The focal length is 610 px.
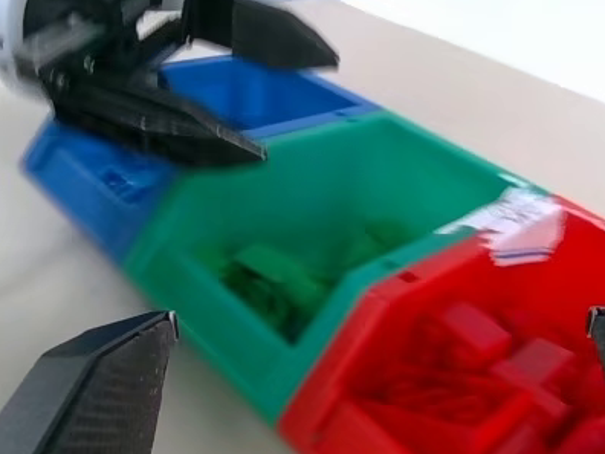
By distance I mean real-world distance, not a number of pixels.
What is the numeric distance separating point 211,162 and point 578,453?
0.594 feet

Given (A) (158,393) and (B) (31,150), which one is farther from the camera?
(B) (31,150)

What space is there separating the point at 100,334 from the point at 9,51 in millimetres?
204

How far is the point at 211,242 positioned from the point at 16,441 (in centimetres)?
25.5

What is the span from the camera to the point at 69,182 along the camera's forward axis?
1.160 ft

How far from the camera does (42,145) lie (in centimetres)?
36.9

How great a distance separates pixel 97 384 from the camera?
0.073m

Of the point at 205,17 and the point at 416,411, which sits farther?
the point at 205,17

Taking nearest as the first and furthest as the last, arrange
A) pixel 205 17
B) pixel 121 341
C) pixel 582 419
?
1. pixel 121 341
2. pixel 582 419
3. pixel 205 17

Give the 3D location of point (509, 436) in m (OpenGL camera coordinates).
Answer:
(0.075, -0.076, -0.208)

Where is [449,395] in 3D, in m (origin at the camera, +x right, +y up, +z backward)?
(0.058, -0.066, -0.231)

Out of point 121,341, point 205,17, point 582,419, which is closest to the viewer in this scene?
point 121,341

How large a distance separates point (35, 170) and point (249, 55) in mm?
150

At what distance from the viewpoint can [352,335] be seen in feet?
0.766

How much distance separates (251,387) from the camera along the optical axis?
0.823 feet

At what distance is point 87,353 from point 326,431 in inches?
6.71

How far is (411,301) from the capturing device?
0.241 m

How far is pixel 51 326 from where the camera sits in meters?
0.307

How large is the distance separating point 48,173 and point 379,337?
232 mm

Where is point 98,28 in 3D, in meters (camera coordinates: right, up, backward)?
(-0.083, 0.081, -0.263)

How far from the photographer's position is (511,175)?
31.9 centimetres

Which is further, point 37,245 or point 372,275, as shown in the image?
point 37,245

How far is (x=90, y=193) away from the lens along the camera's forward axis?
33.9 cm
